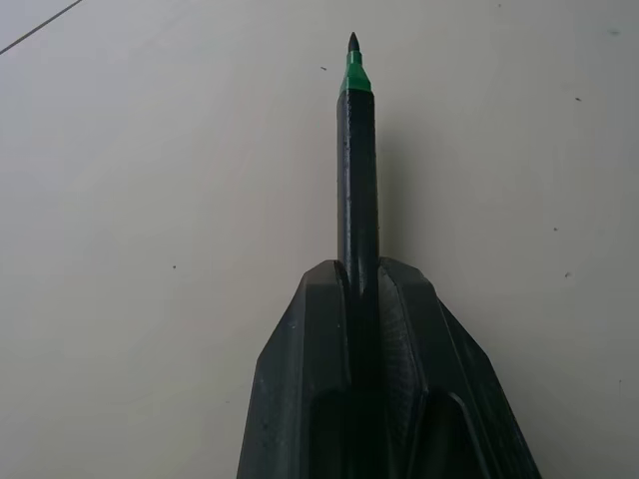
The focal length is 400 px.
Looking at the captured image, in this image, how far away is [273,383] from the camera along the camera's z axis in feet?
0.205

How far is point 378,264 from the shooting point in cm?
9.0

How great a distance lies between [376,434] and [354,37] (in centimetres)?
9.9

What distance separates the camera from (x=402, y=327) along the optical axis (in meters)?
0.068

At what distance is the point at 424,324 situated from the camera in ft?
0.221

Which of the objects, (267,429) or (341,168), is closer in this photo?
(267,429)

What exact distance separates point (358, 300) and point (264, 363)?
27 millimetres

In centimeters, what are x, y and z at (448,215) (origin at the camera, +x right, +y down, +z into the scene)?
(3.7, -0.7, 11.3)

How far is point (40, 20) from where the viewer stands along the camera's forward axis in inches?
6.23

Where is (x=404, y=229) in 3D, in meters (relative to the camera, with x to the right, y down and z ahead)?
(0.024, -0.003, 0.112)

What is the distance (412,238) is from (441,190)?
0.058ft

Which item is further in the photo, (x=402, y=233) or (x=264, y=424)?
(x=402, y=233)

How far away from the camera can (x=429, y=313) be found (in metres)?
0.069

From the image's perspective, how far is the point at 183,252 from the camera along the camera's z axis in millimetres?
112

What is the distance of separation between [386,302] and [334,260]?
0.019 metres

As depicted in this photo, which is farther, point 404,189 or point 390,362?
point 404,189

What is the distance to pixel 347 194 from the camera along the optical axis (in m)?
0.095

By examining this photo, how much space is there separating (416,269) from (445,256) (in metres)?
0.028

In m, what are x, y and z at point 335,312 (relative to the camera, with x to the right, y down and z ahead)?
(0.003, 0.013, 0.069)

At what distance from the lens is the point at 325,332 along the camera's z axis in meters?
0.065
